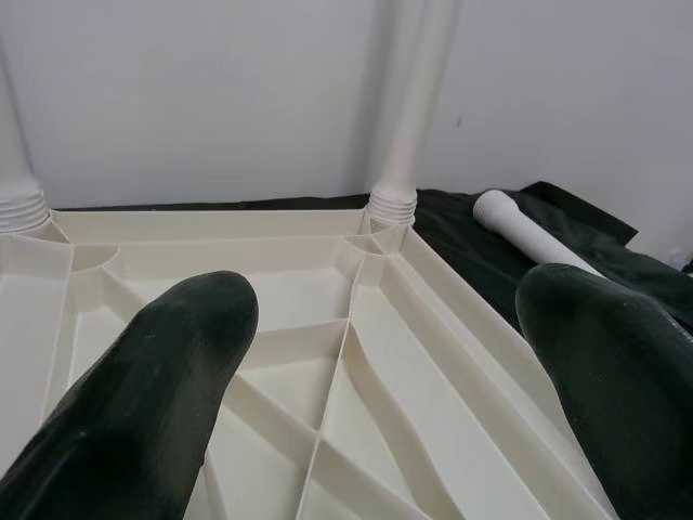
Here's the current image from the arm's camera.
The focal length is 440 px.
Query: What depth would a depth sensor at the camera report for the surface at 299,343?
A: 258 mm
B: 179 mm
C: 86 mm
D: 124 mm
Result: A
Query: What depth would a depth sensor at the camera report for the surface at 271,114?
A: 405 mm
B: 191 mm
Result: A
Query: What depth would a depth sensor at the camera report for the surface at 83,294?
A: 1517 mm
B: 851 mm
C: 268 mm
D: 478 mm
Result: C
